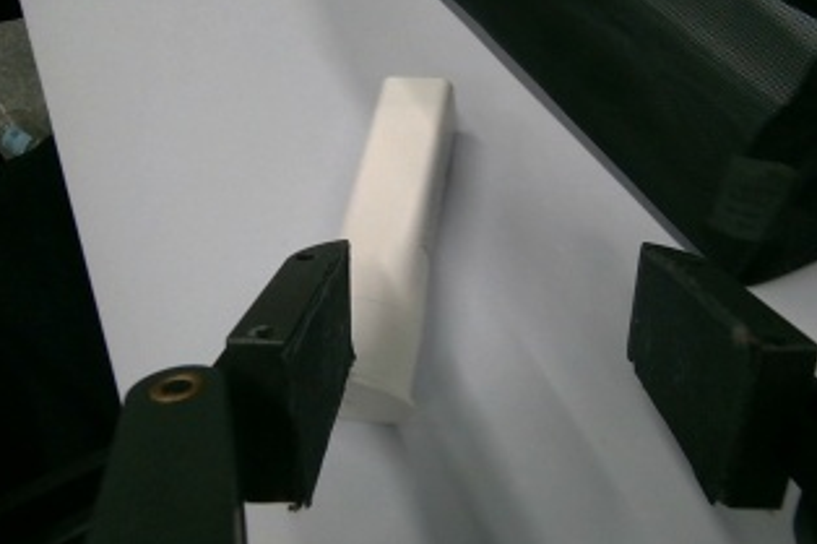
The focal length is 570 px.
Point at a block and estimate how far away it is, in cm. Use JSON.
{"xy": [404, 240], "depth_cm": 12.8}
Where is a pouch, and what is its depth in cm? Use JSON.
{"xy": [664, 84], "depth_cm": 11.8}
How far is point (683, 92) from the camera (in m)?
0.114
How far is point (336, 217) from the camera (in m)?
0.158
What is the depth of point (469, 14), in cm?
19.5
